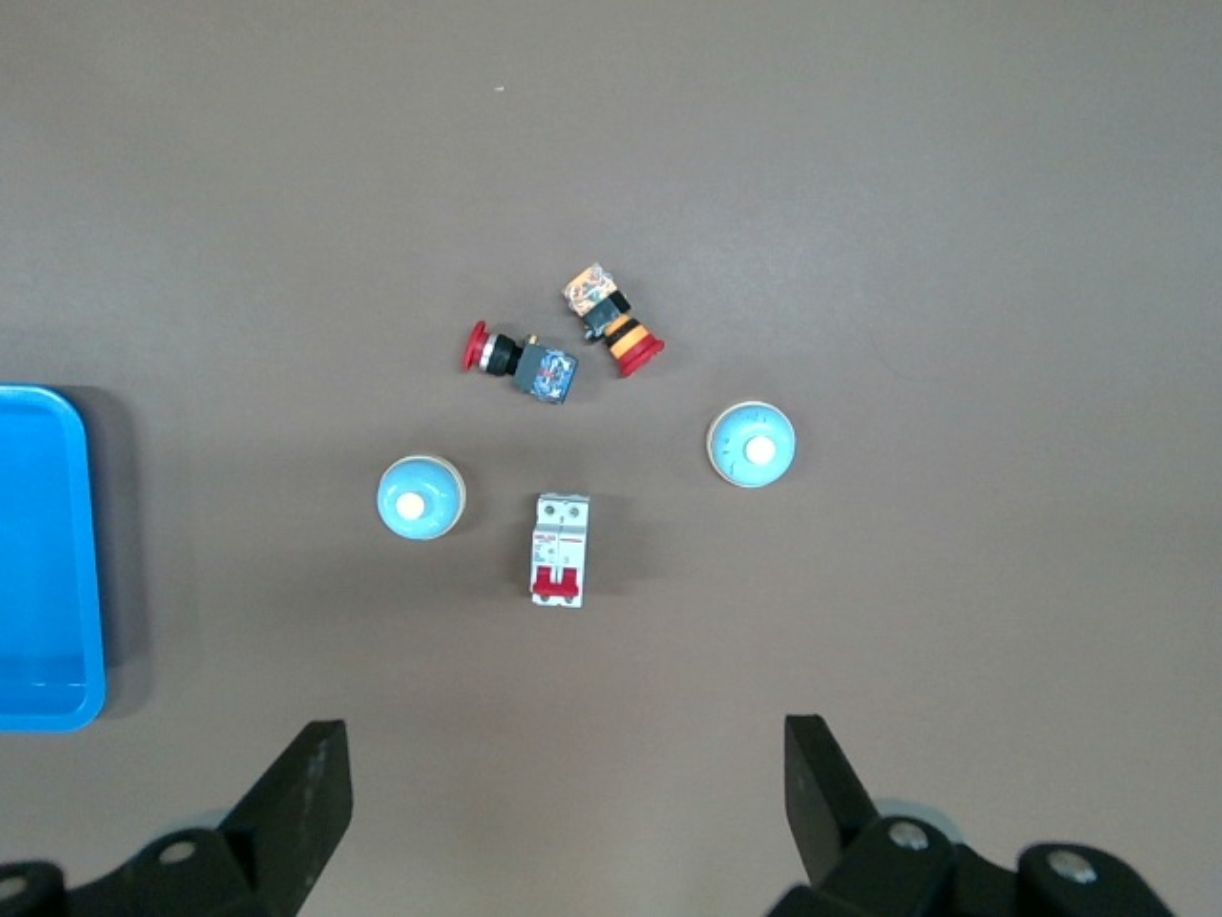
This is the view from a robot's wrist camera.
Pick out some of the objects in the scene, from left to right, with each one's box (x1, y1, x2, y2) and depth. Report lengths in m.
blue plastic tray: [0, 384, 105, 732]; 0.575 m
blue round cap: [378, 455, 466, 541]; 0.521 m
white circuit breaker: [531, 493, 590, 608]; 0.503 m
blue round cap: [706, 401, 796, 487]; 0.517 m

